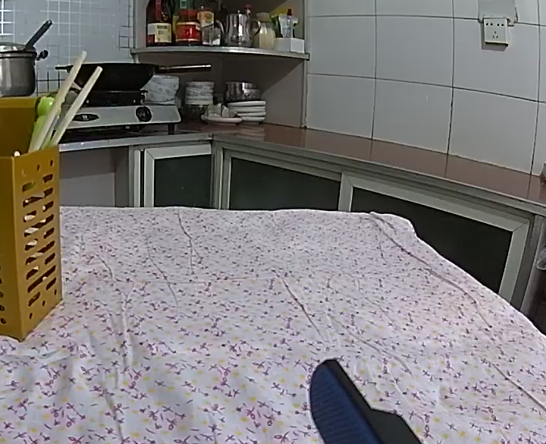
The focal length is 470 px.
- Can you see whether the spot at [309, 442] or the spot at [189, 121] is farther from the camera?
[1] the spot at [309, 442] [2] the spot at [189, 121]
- [2] the spot at [189, 121]
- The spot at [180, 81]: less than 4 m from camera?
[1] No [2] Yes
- [2] Yes
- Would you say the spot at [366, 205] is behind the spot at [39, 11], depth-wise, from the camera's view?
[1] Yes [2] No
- [2] No
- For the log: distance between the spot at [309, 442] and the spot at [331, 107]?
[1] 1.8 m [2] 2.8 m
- [1] 1.8 m
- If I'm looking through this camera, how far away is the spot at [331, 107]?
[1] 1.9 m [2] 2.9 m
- [1] 1.9 m
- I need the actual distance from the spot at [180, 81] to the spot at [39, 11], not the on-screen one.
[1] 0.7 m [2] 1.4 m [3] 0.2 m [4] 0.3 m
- [1] 0.7 m
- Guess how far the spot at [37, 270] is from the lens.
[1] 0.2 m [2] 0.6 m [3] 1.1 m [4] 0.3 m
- [4] 0.3 m
